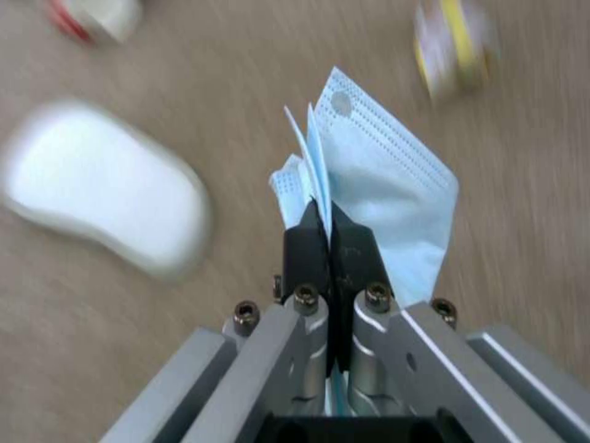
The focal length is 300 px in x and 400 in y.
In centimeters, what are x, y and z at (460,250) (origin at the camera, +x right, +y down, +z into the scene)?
(13.4, 1.8, 23.6)

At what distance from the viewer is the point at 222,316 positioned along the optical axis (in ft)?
0.825

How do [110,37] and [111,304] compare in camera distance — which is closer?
[111,304]

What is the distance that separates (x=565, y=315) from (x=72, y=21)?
0.593 meters

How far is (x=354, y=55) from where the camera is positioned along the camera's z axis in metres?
0.339

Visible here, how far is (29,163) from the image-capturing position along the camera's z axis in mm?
327

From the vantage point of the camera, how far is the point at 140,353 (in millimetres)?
253

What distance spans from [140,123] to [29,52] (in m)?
0.290

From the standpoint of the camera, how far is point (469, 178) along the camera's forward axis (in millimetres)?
257

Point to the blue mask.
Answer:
(381, 202)

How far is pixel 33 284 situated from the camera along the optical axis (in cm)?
30.1

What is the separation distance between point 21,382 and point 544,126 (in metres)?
0.502

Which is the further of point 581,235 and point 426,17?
point 426,17

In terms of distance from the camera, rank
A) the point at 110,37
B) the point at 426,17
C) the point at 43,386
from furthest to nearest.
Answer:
the point at 110,37, the point at 426,17, the point at 43,386

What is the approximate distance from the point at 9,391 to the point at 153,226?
169 millimetres

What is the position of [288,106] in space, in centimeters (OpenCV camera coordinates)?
(-0.7, -9.5, 32.8)

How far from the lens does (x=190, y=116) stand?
1.152ft

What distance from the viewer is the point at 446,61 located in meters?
0.274
